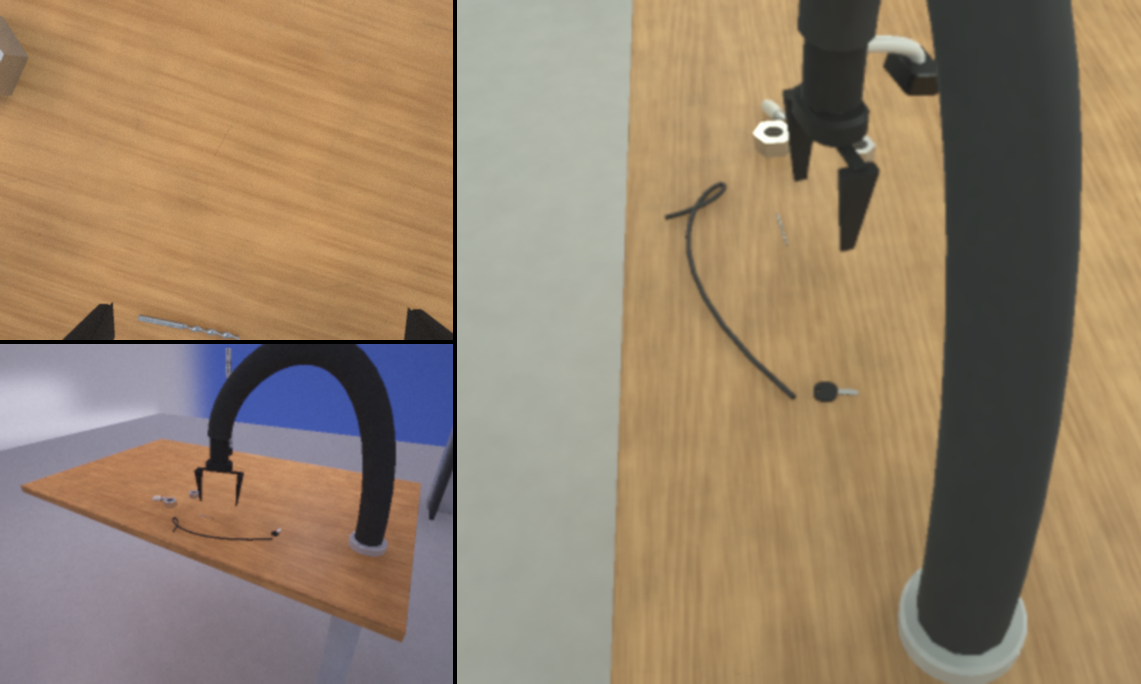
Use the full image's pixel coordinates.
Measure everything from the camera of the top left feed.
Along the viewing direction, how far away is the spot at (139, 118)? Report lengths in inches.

around 6.3 in

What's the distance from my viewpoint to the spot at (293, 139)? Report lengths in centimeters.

around 15.9 cm

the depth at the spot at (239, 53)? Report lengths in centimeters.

around 15.2 cm

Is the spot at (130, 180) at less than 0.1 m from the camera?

nope

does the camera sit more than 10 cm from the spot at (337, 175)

yep

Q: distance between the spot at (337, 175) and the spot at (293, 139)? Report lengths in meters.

around 0.025 m

